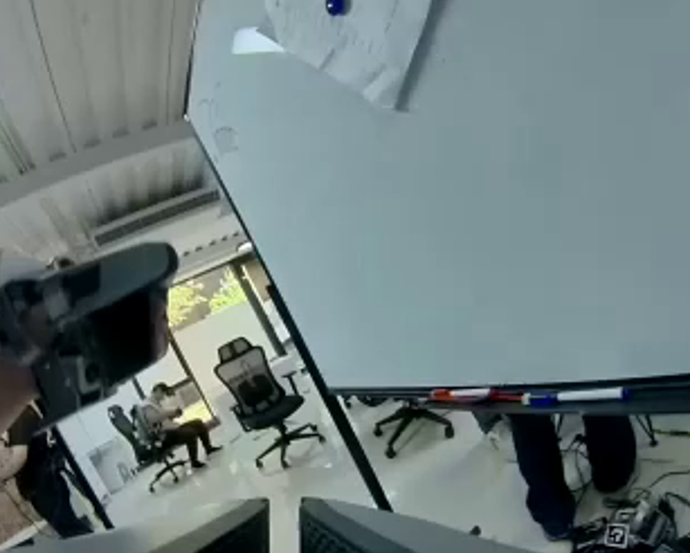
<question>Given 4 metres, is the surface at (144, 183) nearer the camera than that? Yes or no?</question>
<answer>Yes.</answer>
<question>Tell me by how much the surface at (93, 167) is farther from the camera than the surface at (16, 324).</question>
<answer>Approximately 1.94 metres.</answer>
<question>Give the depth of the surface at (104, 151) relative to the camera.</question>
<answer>Approximately 2.18 metres.</answer>
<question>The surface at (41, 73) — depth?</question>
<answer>Approximately 1.35 metres.</answer>
